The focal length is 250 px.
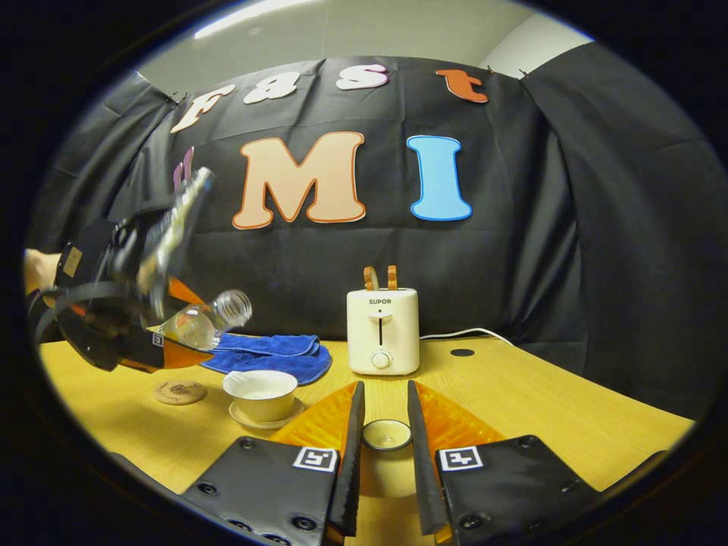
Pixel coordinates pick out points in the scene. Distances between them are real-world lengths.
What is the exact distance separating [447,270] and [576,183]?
52.2 centimetres

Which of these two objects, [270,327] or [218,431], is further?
[270,327]

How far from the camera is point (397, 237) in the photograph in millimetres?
630

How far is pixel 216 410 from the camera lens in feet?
0.790

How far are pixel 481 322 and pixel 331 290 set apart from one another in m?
0.435

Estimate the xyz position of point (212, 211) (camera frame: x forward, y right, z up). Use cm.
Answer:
(63.8, -48.1, 22.0)

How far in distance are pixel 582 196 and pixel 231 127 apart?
1190 mm

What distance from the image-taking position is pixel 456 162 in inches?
24.01

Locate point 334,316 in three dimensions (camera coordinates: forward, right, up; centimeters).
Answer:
(66.7, -8.5, -13.8)

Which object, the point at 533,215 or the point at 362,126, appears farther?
the point at 362,126

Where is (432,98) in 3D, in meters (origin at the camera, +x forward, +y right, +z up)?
(0.623, 0.218, 0.701)

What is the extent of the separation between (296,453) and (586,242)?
0.772 metres

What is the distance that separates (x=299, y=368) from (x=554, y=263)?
72.2 centimetres

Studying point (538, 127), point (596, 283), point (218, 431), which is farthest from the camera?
point (538, 127)

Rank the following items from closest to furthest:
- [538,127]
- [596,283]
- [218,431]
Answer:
[218,431] → [596,283] → [538,127]

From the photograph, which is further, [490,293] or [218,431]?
[490,293]

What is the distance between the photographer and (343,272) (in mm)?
647

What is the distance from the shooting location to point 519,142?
0.567m

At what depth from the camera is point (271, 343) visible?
505 millimetres

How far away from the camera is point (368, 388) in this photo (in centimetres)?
35.9

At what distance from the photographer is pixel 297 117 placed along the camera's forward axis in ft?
2.110

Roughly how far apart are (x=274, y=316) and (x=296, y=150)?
22.36 inches

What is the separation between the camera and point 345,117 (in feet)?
2.090
